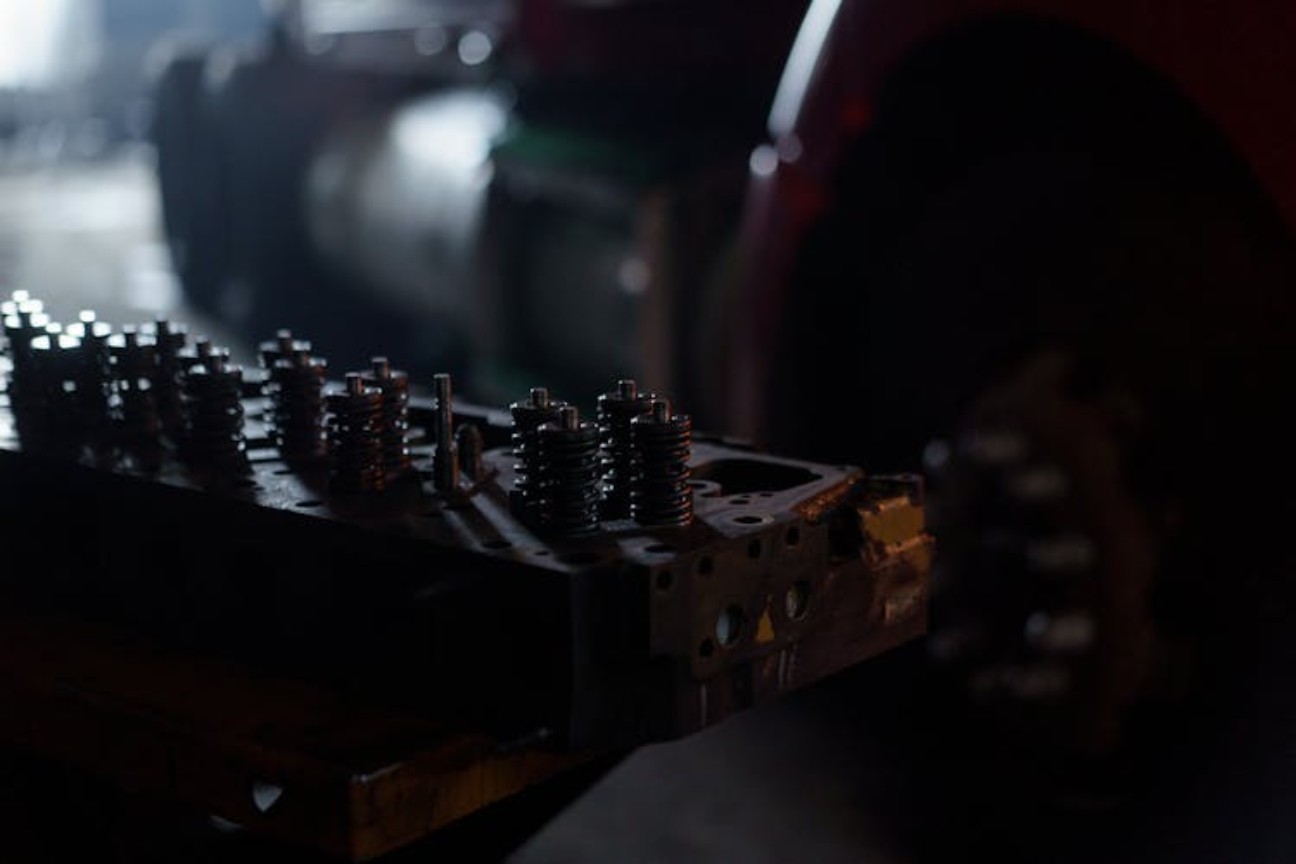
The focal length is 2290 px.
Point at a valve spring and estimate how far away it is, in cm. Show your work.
Pixel: (619, 444)
Opposite edges: (612, 519), (624, 381)
Span in pixels = sqrt((624 - 612)^2 + (519 - 381)^2) = 139 px
Actual span: about 7.3 cm
Depth = focal length * actual span / span in pixels = 2290 * 7.3 / 139 = 120.3 cm
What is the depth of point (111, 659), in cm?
119.4
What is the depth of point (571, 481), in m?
1.153
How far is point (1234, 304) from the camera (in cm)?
153.7
